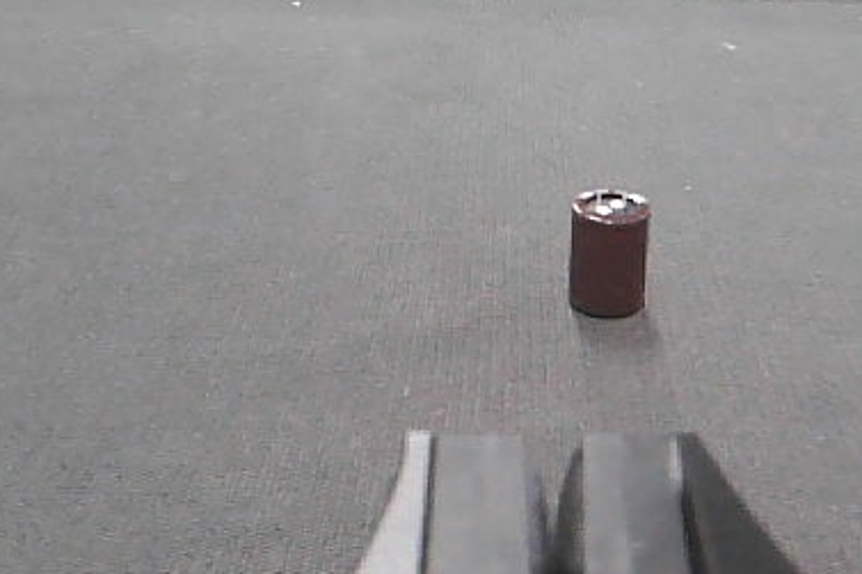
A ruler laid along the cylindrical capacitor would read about 0.048 m.
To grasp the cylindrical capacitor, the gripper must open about 0.028 m.
